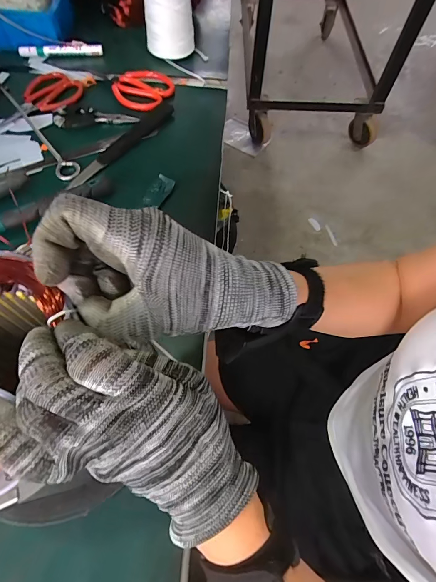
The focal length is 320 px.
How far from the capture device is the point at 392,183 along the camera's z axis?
156.4cm

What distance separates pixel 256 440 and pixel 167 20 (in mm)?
675

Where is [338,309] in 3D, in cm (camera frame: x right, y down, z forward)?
(10.5, 1.6, 28.1)

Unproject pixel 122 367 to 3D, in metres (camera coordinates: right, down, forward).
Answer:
(-0.044, 0.036, 0.150)

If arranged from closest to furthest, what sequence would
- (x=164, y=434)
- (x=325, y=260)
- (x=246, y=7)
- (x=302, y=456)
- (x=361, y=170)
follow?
(x=164, y=434) → (x=302, y=456) → (x=325, y=260) → (x=361, y=170) → (x=246, y=7)

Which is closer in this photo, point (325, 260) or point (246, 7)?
point (325, 260)

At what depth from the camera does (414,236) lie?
1364mm

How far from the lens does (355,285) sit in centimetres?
27.8

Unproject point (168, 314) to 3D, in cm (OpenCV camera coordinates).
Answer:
(-2.8, 1.3, 18.2)

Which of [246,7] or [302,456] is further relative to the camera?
[246,7]

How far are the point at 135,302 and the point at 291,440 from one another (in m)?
0.35

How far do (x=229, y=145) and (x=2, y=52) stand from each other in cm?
109.7

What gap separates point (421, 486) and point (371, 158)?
5.361 ft

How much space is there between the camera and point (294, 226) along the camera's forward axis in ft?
4.46

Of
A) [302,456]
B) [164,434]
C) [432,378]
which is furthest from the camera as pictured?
[302,456]

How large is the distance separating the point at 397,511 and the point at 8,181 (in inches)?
21.79

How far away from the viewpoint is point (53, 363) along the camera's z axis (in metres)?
0.14

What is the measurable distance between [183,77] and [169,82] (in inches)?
1.28

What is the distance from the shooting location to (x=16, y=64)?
56.8cm

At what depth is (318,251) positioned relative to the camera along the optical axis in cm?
132.7

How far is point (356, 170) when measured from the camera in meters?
1.52

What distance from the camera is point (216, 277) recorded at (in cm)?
18.4

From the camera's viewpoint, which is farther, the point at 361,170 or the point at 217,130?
the point at 361,170
